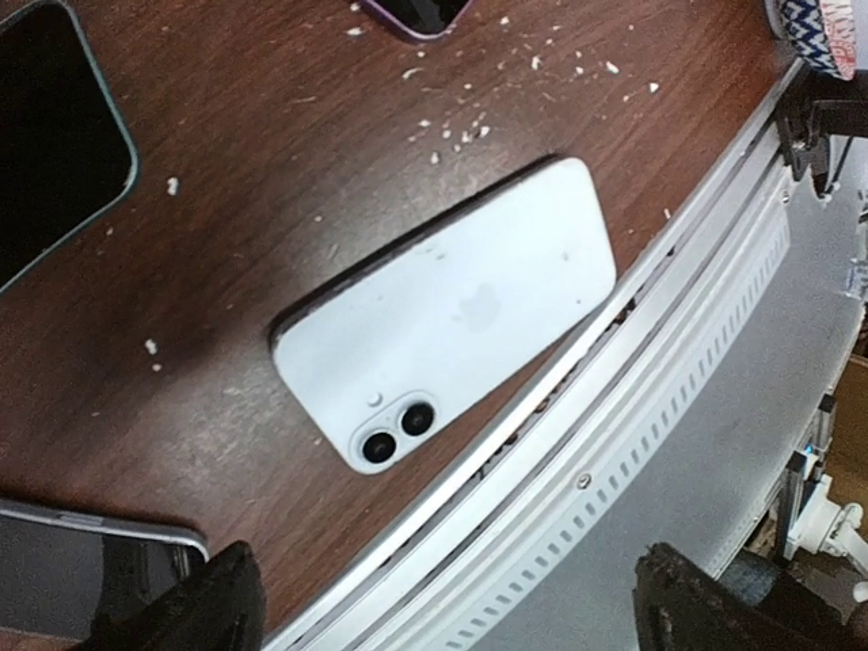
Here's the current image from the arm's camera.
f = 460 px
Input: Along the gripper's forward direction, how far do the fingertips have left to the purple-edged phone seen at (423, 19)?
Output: Approx. 3.8 inches
